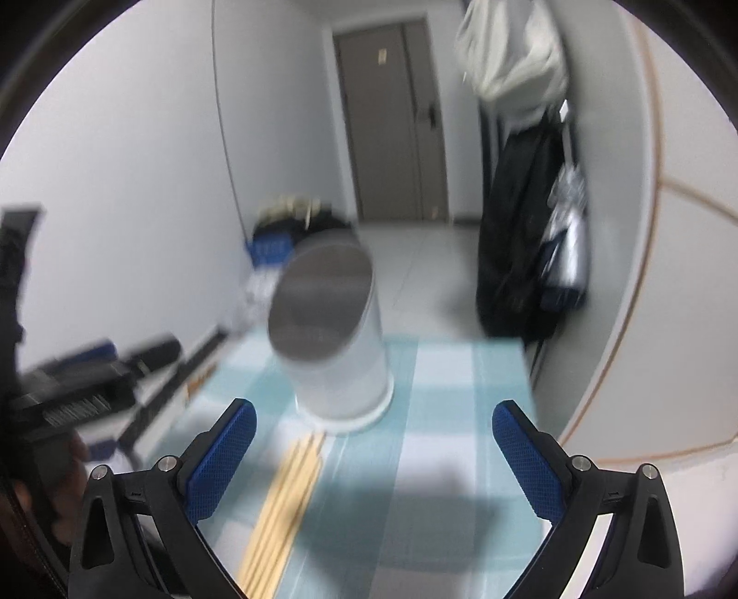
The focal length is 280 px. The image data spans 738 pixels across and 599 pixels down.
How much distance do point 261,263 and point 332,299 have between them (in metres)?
1.257

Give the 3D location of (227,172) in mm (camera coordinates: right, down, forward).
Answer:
(-729, -721, 1114)

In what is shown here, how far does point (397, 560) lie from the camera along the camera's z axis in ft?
0.547

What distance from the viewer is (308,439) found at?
0.283 metres

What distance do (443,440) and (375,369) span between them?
0.333ft

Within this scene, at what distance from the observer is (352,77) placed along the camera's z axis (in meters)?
1.811

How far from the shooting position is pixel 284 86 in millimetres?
1346

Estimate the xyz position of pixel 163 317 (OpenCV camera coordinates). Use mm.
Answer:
(-845, -10, 900)

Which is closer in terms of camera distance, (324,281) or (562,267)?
(324,281)

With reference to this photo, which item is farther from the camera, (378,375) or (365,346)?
(378,375)

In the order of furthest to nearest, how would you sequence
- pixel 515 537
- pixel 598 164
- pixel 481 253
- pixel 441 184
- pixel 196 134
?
1. pixel 441 184
2. pixel 196 134
3. pixel 481 253
4. pixel 598 164
5. pixel 515 537

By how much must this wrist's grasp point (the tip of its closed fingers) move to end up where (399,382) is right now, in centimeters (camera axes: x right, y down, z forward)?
(2.7, 4.1, 21.8)

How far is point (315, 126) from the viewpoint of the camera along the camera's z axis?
1.788 metres

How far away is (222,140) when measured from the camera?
3.359 ft

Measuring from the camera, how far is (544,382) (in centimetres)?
56.0

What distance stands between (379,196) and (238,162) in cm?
149.7

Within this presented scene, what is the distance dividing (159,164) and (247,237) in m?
0.646

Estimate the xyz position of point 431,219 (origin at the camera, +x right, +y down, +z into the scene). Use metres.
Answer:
(0.490, -0.903, 2.425)

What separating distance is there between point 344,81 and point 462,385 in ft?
8.832

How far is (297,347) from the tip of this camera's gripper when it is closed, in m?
0.146

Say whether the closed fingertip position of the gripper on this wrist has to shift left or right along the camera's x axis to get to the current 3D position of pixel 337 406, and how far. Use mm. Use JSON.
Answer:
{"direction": "left", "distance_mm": 39}

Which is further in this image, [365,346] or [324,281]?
[324,281]

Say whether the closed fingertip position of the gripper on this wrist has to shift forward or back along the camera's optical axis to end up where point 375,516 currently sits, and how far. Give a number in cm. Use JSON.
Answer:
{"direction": "forward", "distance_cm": 7.6}

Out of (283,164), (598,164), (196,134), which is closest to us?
(598,164)

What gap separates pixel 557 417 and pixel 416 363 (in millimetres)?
329

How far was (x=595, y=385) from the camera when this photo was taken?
321 millimetres

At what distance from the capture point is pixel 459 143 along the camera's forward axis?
194.1cm
